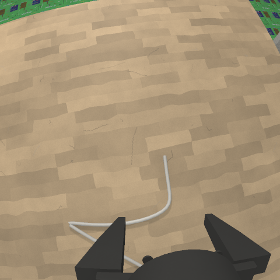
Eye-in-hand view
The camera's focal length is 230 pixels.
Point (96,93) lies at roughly 22.8 centimeters from the camera.
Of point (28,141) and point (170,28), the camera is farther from point (170,28).
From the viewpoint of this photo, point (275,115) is 23.1 centimeters away.
